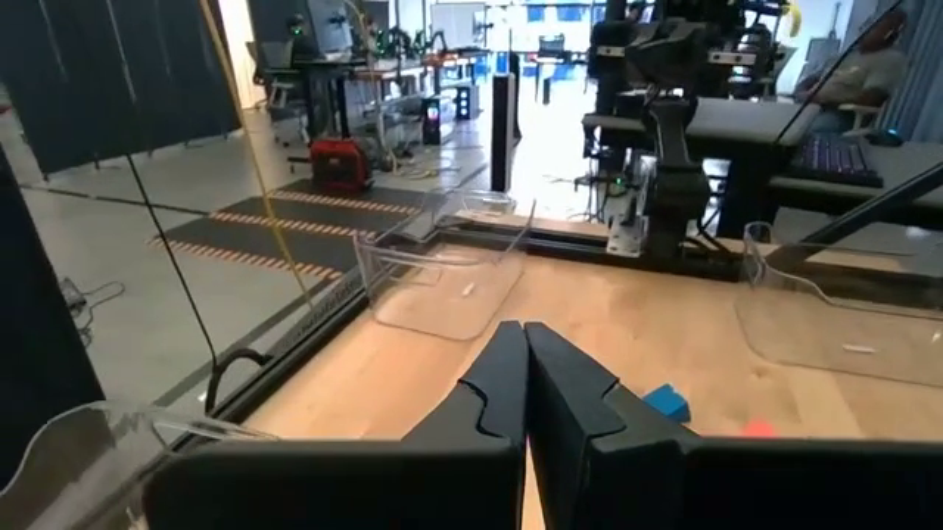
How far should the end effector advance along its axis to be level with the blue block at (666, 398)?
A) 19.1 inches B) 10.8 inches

B

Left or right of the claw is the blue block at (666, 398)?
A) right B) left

A

